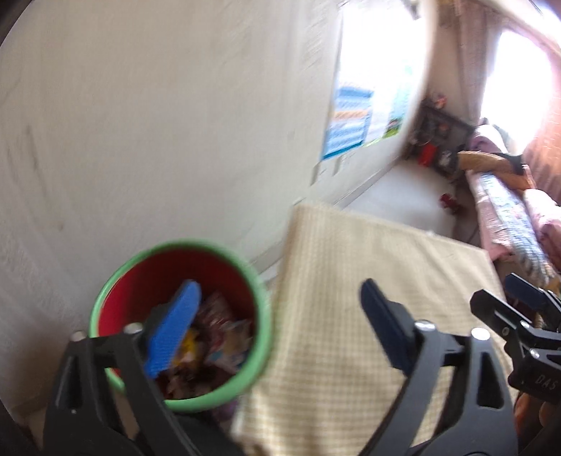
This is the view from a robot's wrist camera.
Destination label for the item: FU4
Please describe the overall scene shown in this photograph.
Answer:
The photograph shows an indoor space with a pale wall, a light-coloured flat surface and a round container holding assorted items. Dark gripper parts appear in the foreground. In the background, patterned fabrics lie near a bright window.
Need depth of the point at column 156, row 122 from the camera. In millimeters, please.
Answer:
299 millimetres
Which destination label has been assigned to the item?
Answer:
The label is FU4.
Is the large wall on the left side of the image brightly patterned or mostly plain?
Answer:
The wall is mostly plain and pale, with only faint marks on its surface.
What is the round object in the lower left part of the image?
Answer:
It is an open container with a green rim and a red interior.
